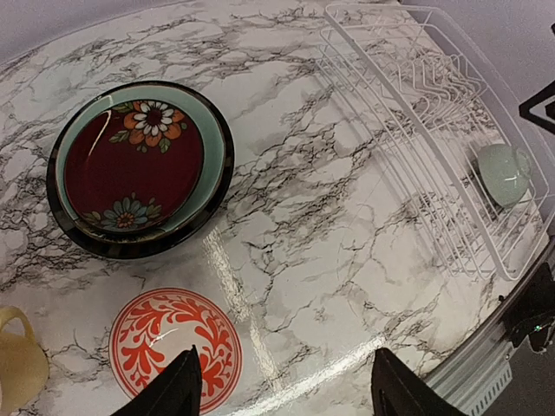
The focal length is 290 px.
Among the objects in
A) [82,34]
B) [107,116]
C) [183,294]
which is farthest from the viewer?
[82,34]

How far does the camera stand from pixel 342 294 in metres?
0.318

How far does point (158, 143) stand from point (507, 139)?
0.673 m

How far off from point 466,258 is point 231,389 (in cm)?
36.4

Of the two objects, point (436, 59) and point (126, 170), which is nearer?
point (126, 170)

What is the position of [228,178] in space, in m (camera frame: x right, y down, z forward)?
(-0.057, -0.037, 0.301)

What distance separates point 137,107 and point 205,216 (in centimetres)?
15.6

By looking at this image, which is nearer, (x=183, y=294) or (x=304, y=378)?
(x=183, y=294)

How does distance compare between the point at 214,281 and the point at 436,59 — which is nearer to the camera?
the point at 214,281

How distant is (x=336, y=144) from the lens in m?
0.380

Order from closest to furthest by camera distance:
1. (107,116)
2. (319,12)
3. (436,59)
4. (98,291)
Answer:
(98,291) < (107,116) < (319,12) < (436,59)

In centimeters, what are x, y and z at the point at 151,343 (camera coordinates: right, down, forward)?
(-12.3, 12.1, 23.7)

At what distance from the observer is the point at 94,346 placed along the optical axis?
9.48 inches

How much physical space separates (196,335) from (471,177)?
0.476 meters

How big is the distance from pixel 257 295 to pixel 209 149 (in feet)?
0.531

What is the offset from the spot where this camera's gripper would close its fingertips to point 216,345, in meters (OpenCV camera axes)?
(-0.063, 0.070, 0.157)

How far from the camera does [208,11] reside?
16.48 inches

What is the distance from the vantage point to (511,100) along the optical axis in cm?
47.7

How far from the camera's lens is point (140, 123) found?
0.975 ft

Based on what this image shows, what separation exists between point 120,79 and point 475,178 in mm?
585

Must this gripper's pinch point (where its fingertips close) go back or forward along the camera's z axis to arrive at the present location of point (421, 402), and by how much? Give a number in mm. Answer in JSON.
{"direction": "back", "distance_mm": 36}

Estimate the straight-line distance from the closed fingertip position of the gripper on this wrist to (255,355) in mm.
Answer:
208

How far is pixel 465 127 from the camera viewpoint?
0.469 metres

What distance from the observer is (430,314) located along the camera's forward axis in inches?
13.15

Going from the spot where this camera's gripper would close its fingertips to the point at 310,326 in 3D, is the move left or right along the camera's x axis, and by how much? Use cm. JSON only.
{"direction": "right", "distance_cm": 2.8}

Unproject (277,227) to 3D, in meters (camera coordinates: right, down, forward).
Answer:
(-0.006, 0.015, 0.325)

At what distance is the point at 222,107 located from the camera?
0.359m
